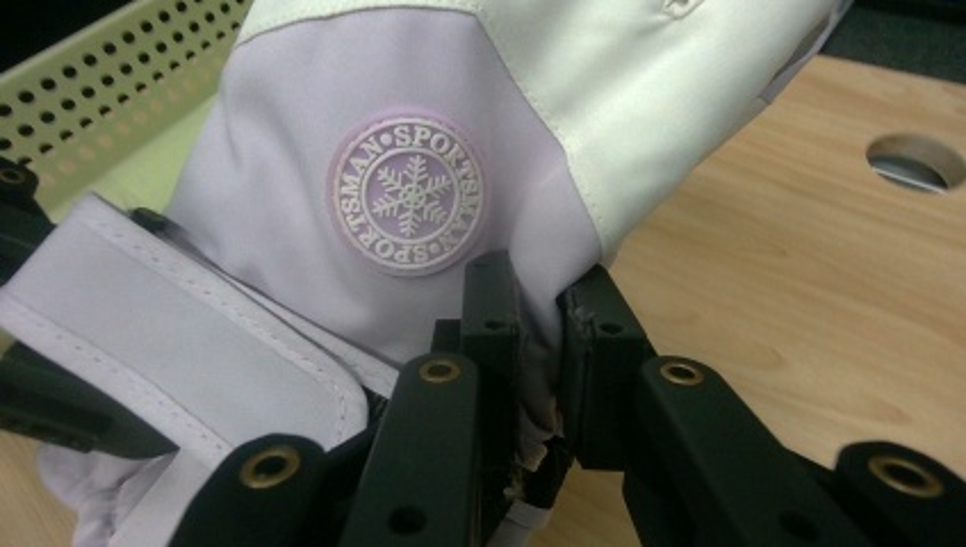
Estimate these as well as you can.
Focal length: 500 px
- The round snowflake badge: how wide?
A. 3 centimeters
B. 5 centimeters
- A
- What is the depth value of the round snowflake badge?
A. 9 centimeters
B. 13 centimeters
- A
